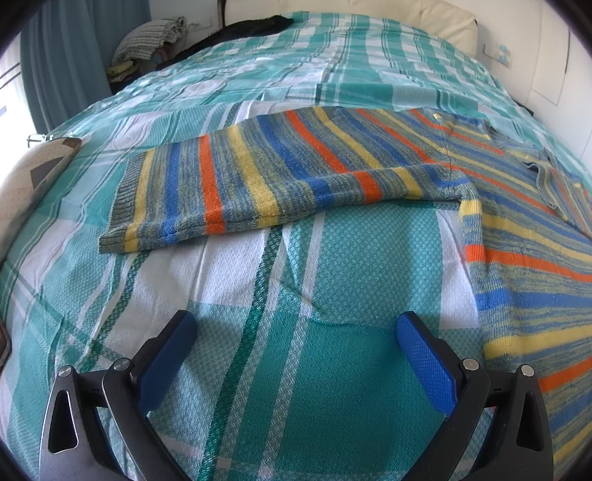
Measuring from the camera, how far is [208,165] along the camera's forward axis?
0.15 meters

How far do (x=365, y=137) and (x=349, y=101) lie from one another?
0.10m

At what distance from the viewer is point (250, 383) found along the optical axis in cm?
7.5

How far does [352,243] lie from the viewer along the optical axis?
11.4 centimetres

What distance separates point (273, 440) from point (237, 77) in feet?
1.53

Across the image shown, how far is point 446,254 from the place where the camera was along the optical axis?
0.355 feet

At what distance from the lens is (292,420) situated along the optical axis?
0.07 meters

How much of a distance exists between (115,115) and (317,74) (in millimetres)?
369

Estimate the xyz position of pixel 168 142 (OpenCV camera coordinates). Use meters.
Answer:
(-0.120, -0.093, 0.185)

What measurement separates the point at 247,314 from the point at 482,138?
30.4 centimetres

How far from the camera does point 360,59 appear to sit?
599 mm

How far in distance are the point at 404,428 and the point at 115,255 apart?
0.556 ft

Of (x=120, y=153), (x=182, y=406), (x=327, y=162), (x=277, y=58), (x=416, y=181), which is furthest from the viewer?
(x=277, y=58)

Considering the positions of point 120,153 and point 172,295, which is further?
point 120,153

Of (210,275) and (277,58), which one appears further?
(277,58)

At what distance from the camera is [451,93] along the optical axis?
25.7 centimetres

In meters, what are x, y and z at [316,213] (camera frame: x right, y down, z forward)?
(0.011, -0.015, 0.125)

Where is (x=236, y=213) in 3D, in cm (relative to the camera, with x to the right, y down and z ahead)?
(-3.1, -1.4, 12.1)

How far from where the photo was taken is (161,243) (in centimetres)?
11.7

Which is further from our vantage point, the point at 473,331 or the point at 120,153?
the point at 120,153

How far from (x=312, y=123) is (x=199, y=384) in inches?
7.57

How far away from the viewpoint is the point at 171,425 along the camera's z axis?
61 mm

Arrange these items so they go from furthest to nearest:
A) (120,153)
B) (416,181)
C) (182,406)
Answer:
1. (120,153)
2. (416,181)
3. (182,406)
